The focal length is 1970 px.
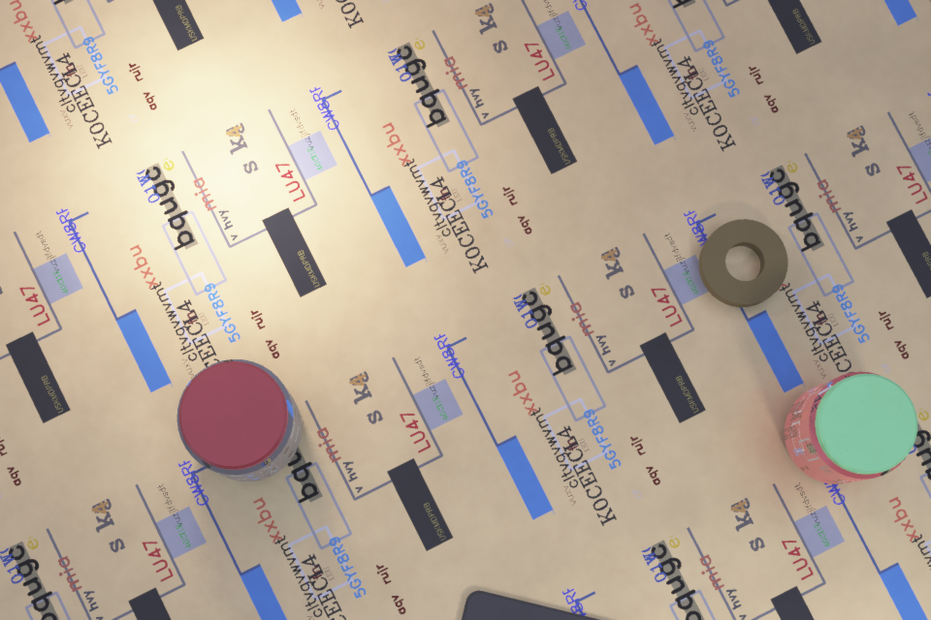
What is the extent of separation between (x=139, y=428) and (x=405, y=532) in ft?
0.757

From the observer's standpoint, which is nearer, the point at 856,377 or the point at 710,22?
the point at 856,377

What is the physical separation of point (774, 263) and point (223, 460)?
0.480m

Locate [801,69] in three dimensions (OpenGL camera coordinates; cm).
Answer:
(28.0, 20.1, -164.0)

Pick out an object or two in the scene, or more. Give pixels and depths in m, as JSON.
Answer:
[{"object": "jar", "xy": [850, 428], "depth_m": 1.476}]

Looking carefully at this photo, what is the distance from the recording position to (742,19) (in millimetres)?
1644

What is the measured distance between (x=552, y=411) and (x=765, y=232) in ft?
0.745

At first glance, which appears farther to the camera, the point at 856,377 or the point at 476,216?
the point at 476,216

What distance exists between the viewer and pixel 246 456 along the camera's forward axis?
144.1 centimetres

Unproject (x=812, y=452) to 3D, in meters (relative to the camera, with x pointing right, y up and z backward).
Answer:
(0.266, -0.110, -1.510)

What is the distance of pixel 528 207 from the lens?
5.309 feet

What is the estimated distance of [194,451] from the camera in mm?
1442

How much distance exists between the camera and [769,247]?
5.250ft

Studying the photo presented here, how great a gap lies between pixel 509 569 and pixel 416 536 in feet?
0.260

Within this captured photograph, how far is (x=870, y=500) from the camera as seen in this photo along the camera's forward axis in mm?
1595

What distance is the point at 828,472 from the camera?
4.974 feet

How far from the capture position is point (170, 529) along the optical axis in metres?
1.576
